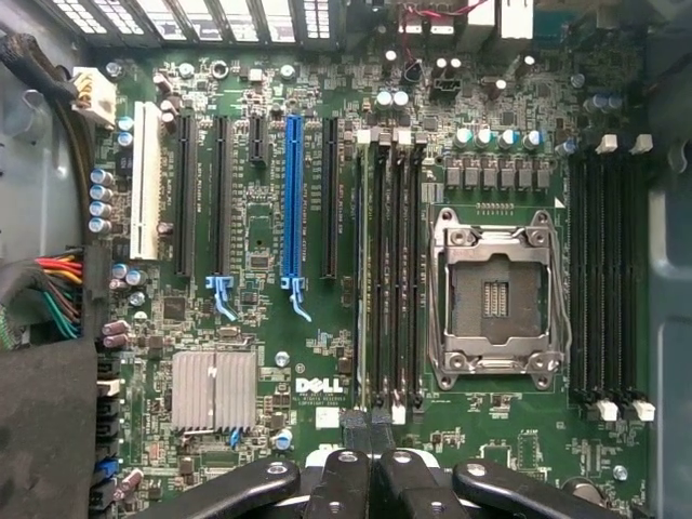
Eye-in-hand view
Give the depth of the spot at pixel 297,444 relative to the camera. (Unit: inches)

9.5 inches, roughly.

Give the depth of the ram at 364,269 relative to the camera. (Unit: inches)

9.4 inches, roughly.

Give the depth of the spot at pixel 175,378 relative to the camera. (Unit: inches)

9.0 inches, roughly.

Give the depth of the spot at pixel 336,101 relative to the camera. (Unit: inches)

9.8 inches, roughly.

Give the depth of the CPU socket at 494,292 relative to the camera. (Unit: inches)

9.6 inches, roughly.

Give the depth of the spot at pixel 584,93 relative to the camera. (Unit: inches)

9.9 inches, roughly.

